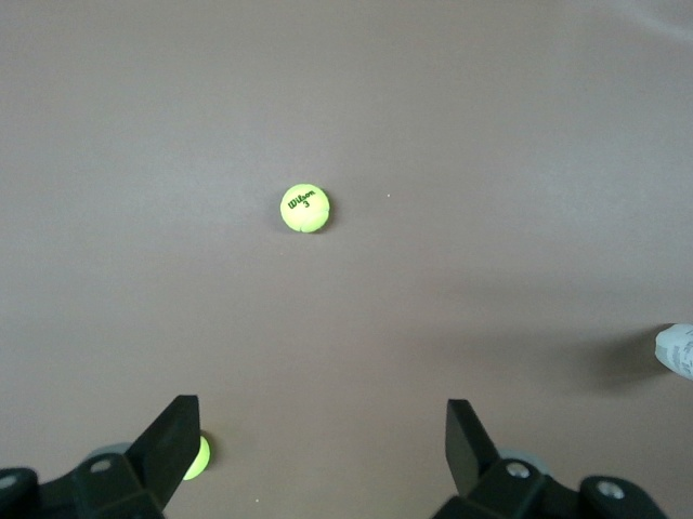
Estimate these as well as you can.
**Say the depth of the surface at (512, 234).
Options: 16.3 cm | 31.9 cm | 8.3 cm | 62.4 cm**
62.4 cm

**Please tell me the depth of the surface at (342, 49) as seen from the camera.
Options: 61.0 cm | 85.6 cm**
61.0 cm

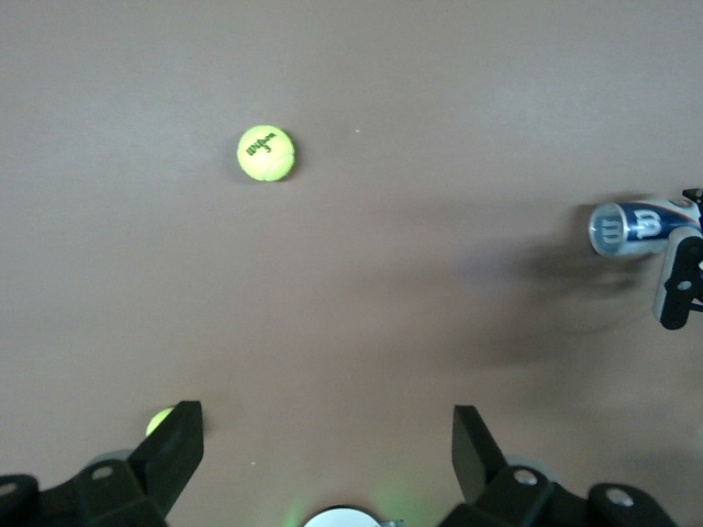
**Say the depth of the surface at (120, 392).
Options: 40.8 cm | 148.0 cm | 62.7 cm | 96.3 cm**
62.7 cm

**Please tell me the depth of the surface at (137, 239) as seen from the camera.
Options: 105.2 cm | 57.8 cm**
57.8 cm

